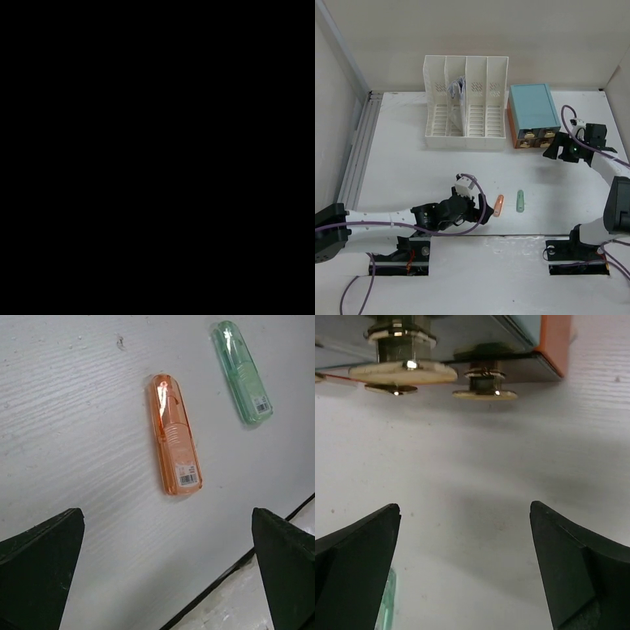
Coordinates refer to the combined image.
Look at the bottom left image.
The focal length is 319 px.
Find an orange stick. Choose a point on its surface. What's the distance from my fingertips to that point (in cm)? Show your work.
Where the fingertips would meet: pixel (165, 514), depth: about 14.9 cm
Orange stick: pixel (175, 436), depth: about 21.6 cm
Ahead = object depth - fingertip depth = 21.6 - 14.9 = 6.7 cm
Right of the fingertips: about 0.5 cm
Down from the fingertips: about -4.6 cm
Distance = sqrt(ahead^2 + right^2 + down^2) = sqrt(6.7^2 + 0.5^2 + (-4.6)^2) = 8.1 cm
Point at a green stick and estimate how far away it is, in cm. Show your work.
Location: (242, 372)
Edge pixels: (220, 322), (260, 422)
Apparent span = sqrt((260 - 220)^2 + (422 - 322)^2) = 108 px
True span: about 8.6 cm
Distance from the camera = focal length * true span / apparent span = 319 * 8.6 / 108 = 25.4 cm
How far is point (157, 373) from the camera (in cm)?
22.8
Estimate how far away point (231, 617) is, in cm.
23.7
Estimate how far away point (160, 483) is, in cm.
22.1
